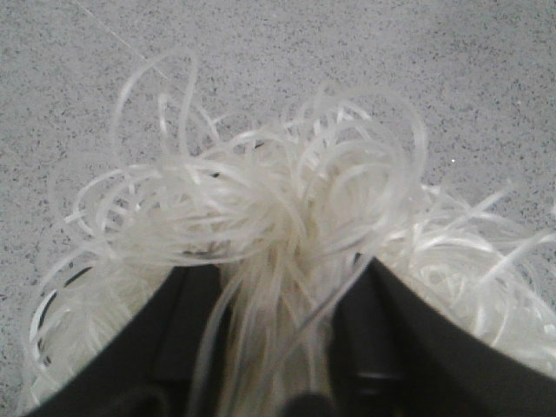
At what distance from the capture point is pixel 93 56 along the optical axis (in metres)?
0.269

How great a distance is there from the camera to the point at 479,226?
22.1 centimetres

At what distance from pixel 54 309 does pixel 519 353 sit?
0.186m

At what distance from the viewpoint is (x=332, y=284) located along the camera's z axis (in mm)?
106

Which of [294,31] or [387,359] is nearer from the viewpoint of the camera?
[387,359]

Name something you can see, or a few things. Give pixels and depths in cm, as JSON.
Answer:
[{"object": "vermicelli", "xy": [278, 209], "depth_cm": 12.0}]

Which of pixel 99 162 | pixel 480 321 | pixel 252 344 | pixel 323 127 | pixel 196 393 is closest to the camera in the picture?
pixel 196 393

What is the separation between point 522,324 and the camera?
0.528ft

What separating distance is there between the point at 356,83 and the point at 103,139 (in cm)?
15.4

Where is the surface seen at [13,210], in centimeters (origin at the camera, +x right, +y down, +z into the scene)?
(-13.3, 1.1, 21.6)

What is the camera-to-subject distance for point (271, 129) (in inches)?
9.63

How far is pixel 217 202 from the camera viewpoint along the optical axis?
0.127m

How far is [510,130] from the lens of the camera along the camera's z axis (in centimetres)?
25.5

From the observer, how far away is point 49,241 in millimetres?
209

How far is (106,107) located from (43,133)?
36 millimetres

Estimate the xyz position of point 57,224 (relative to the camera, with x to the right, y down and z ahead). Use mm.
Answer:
(-110, 18, 213)

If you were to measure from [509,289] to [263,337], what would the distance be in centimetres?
11.2

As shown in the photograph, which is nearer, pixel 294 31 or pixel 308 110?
pixel 308 110
